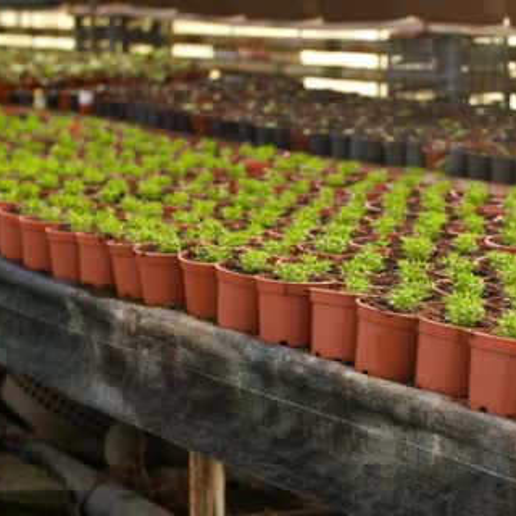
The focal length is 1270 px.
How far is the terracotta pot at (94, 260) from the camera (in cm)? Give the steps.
Endpoints: (92, 233), (97, 288)
True size ≈ 21.4 cm
Size in pixels = √((97 - 92)² + (288 - 233)²) = 55 px
Depth = focal length × true size / size in pixels = 1270 × 21.4 / 55 = 494.1 cm
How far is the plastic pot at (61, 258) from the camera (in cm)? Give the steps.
Endpoints: (60, 229), (66, 280)
True size ≈ 20.8 cm
Size in pixels = √((66 - 60)² + (280 - 229)²) = 51 px
Depth = focal length × true size / size in pixels = 1270 × 20.8 / 51 = 518.0 cm
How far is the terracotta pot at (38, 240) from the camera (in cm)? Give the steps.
Endpoints: (36, 218), (34, 270)
True size ≈ 21.7 cm
Size in pixels = √((36 - 34)² + (270 - 218)²) = 52 px
Depth = focal length × true size / size in pixels = 1270 × 21.7 / 52 = 530.0 cm
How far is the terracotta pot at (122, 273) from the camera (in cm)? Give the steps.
Endpoints: (120, 242), (129, 298)
True size ≈ 21.8 cm
Size in pixels = √((129 - 120)² + (298 - 242)²) = 57 px
Depth = focal length × true size / size in pixels = 1270 × 21.8 / 57 = 485.7 cm
